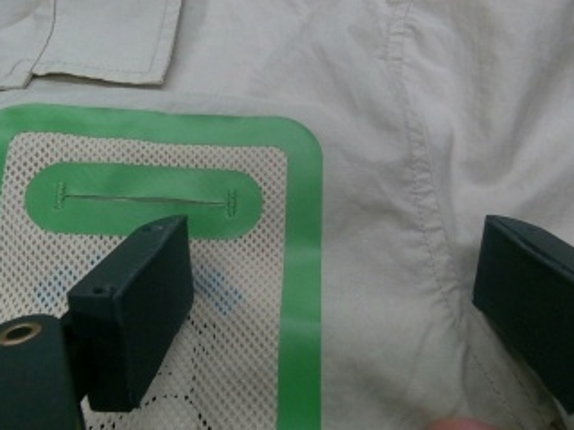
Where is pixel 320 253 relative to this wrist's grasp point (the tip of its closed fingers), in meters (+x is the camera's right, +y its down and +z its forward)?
(-0.003, 0.006, 0.012)

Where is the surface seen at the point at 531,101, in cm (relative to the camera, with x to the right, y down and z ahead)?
(9.7, -4.5, 14.9)

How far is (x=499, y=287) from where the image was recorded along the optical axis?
0.295 ft

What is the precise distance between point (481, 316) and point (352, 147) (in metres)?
0.068

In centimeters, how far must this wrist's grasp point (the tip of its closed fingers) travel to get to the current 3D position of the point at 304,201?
2.1

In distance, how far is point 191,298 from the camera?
97 millimetres

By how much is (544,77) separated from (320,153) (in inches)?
4.00

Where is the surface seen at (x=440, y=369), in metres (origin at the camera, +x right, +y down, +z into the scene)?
(0.041, 0.041, 0.102)

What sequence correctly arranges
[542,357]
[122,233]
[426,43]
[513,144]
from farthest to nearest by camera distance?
[426,43], [513,144], [122,233], [542,357]

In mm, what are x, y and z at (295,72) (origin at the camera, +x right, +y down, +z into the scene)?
(3, -59, 160)

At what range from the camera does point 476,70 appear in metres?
0.157

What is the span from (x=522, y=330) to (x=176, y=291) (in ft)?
0.253

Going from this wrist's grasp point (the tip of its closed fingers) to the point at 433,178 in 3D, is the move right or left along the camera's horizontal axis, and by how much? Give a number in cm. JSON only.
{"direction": "right", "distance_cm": 3.7}

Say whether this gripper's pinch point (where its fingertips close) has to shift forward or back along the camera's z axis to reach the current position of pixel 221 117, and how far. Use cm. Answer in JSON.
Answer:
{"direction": "forward", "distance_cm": 3.2}

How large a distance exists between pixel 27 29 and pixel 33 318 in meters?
0.162

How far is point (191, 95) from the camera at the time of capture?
0.505 ft

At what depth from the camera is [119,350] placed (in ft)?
0.224

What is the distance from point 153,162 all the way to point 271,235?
1.83 inches

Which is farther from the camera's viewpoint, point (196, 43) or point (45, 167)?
point (196, 43)

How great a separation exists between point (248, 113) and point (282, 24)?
5.2 cm

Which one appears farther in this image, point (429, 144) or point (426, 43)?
point (426, 43)

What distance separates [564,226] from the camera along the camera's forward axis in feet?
0.420

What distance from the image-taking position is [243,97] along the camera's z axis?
0.503ft

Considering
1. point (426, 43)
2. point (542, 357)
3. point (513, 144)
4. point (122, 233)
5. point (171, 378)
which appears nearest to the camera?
point (542, 357)

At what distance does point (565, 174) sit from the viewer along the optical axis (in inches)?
5.21

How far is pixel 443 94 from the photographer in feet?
0.505

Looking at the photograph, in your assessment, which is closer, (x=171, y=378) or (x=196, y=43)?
(x=171, y=378)
